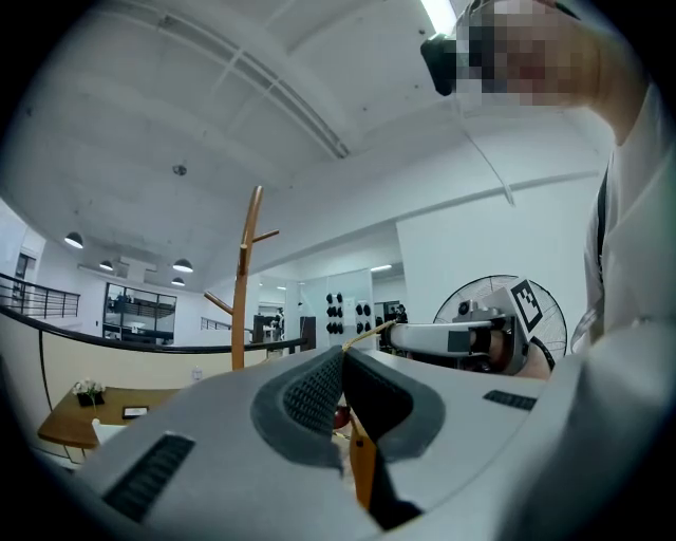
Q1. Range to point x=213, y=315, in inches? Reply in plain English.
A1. Along the camera's viewing axis, point x=213, y=315 is 188.3 in out.

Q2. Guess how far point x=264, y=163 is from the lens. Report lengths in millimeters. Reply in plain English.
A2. The z-distance from the camera to point x=264, y=163 is 2229 mm.

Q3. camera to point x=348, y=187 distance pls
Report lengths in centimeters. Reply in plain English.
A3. From the lens, point x=348, y=187 is about 188.5 cm away.

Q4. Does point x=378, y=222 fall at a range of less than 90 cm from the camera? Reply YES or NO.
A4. NO

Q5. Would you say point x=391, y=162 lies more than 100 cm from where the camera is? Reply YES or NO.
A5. YES

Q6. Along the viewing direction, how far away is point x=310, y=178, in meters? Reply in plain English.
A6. The range from the camera to point x=310, y=178 is 2.411 m.

